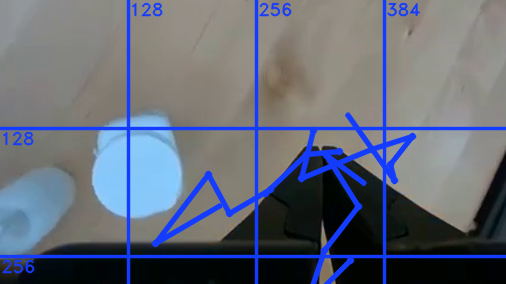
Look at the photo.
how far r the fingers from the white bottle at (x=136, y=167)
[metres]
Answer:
about 0.101 m
